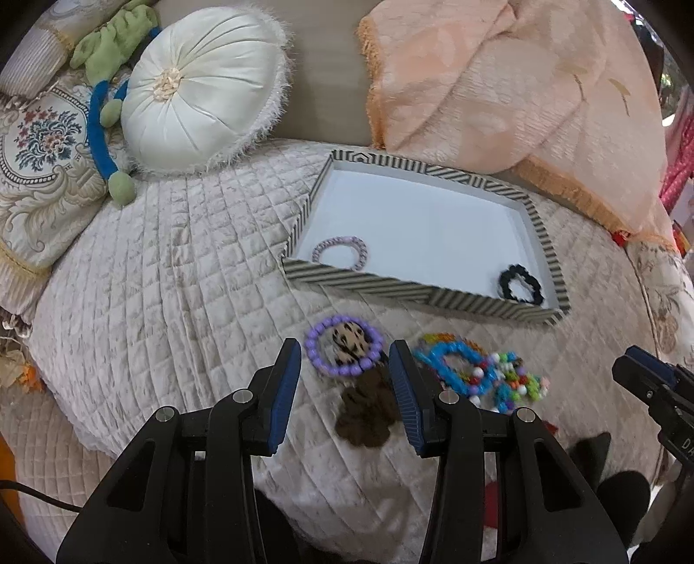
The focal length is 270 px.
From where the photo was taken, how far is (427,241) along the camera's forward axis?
1.038 ft

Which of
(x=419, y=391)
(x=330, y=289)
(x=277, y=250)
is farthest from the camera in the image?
(x=277, y=250)

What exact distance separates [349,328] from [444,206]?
0.246 m

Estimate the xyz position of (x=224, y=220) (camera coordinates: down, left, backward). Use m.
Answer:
(-0.089, 0.164, -0.336)

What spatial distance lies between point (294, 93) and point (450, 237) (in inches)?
16.61

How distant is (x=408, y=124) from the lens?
0.402 metres

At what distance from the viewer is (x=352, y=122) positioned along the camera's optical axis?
1.533 feet

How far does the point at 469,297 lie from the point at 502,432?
19.1 centimetres

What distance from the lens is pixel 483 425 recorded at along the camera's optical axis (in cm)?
6.7

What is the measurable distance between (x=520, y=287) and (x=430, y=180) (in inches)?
8.25

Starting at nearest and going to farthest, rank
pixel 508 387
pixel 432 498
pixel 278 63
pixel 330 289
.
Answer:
pixel 432 498
pixel 508 387
pixel 330 289
pixel 278 63

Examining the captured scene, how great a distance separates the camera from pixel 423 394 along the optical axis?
0.079 metres

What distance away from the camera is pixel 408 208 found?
1.150 feet

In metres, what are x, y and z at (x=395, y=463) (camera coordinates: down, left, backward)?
(0.144, -0.041, -0.177)

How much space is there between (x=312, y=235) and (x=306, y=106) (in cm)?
34.1

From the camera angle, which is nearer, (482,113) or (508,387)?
(508,387)

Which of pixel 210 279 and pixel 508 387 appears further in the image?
pixel 210 279

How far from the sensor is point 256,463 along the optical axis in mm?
178

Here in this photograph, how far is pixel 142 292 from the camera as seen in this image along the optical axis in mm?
262

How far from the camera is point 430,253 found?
30.6 cm

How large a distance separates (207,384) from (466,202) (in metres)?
0.412

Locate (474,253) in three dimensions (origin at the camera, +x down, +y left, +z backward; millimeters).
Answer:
(-40, -166, -310)
